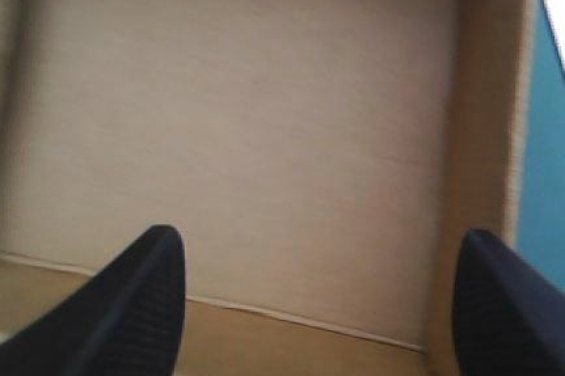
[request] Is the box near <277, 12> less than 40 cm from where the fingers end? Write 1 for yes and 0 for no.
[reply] 1
